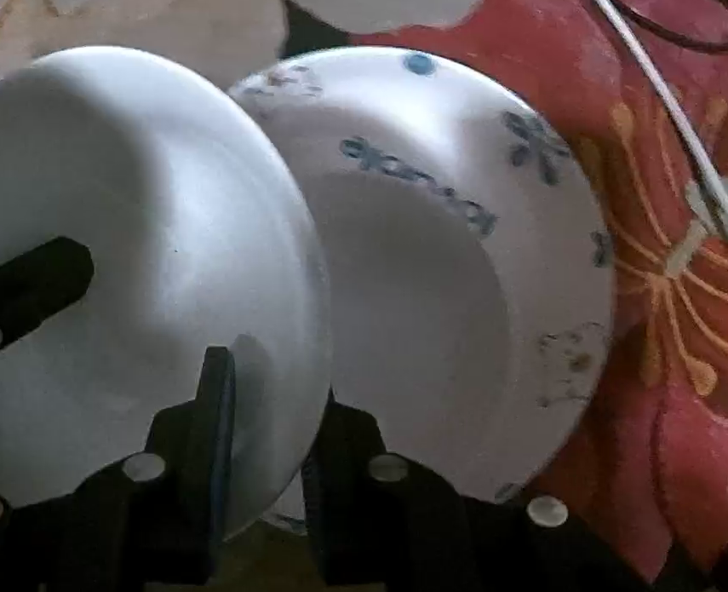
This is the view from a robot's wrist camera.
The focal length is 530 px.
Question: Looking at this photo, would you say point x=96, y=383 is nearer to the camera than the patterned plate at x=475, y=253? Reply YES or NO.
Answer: YES

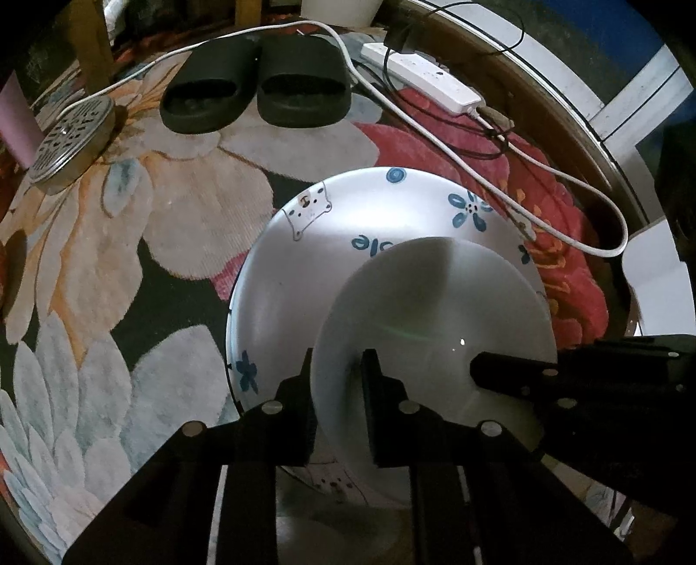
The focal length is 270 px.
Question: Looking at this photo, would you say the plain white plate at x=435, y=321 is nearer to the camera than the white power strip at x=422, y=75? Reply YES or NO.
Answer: YES

